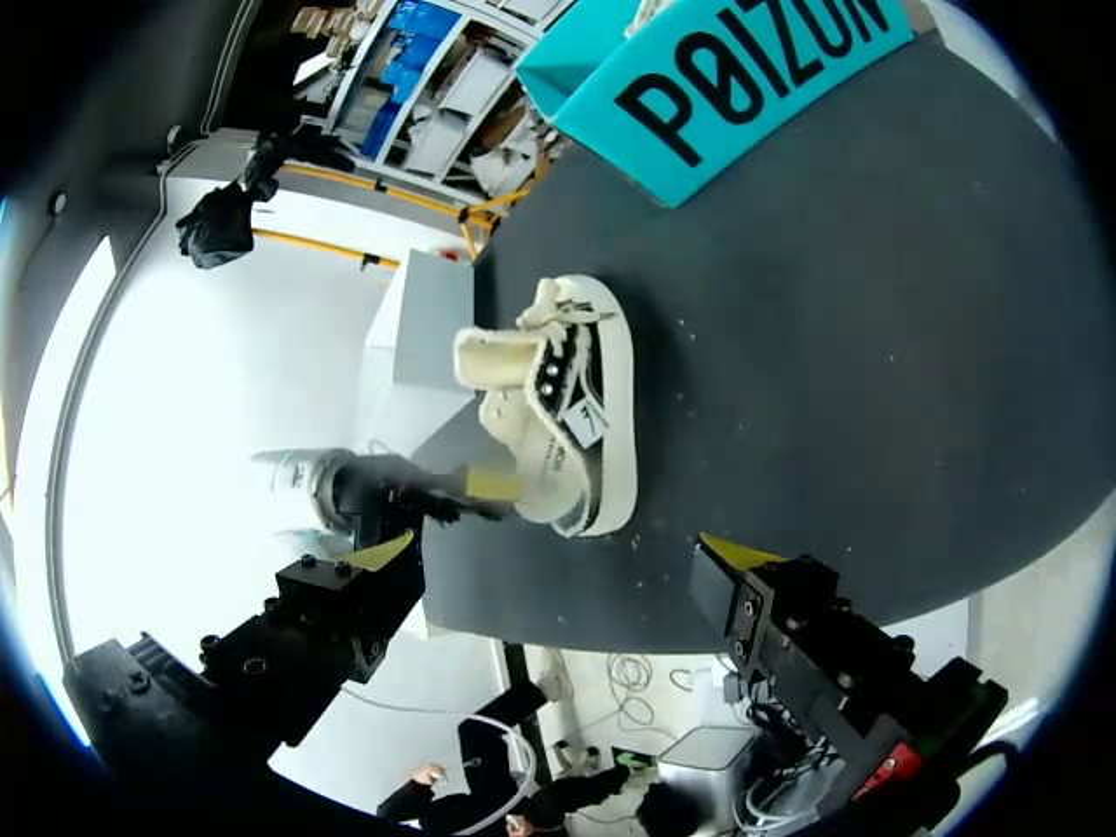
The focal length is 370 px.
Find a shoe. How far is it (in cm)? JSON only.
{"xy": [555, 375], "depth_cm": 29.8}
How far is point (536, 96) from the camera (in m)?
0.252
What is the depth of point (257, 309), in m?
1.340
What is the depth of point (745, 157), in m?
0.248
